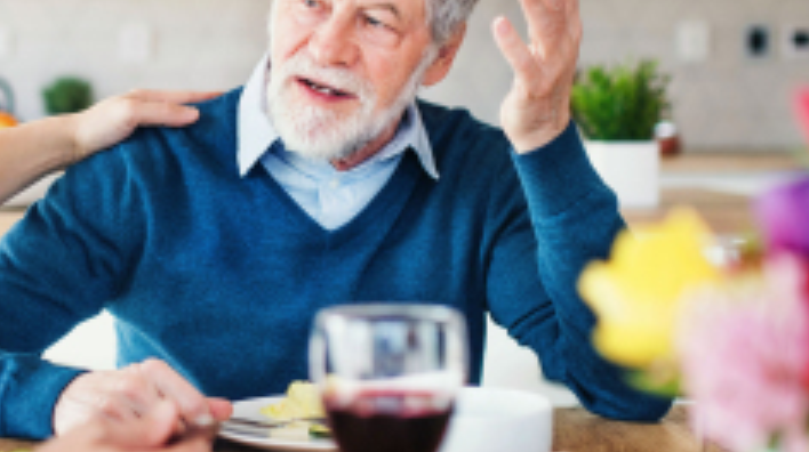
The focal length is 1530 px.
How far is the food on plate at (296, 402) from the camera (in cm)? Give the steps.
Opposite edges: (260, 410), (323, 405)
Actual span ≈ 5.8 cm
Span in the image = √((323 - 260)² + (410 - 405)²) = 63 px
Distance = focal length · actual span / span in the image = 1530 · 5.8 / 63 = 140.9 cm
